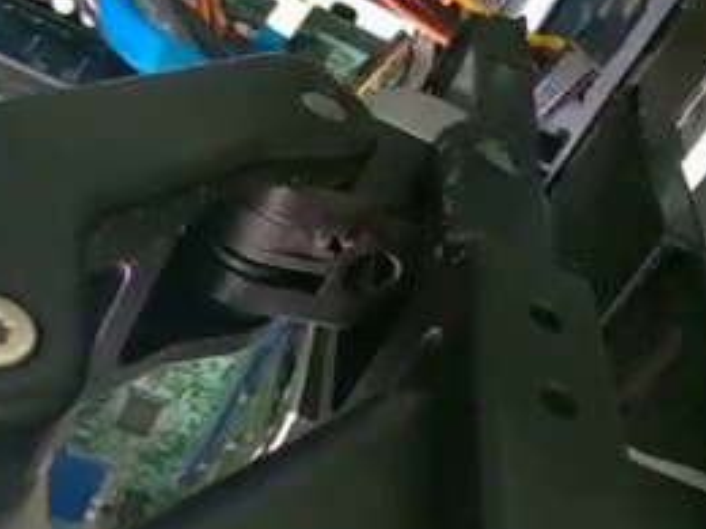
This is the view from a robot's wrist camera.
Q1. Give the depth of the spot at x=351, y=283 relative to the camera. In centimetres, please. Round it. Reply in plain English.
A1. From the viewpoint of this photo, the spot at x=351, y=283 is 11 cm away.

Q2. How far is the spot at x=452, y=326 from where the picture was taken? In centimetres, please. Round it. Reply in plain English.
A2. The spot at x=452, y=326 appears at a camera distance of 9 cm.

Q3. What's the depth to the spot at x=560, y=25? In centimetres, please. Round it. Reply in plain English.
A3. Seen from the camera, the spot at x=560, y=25 lies at a depth of 18 cm.

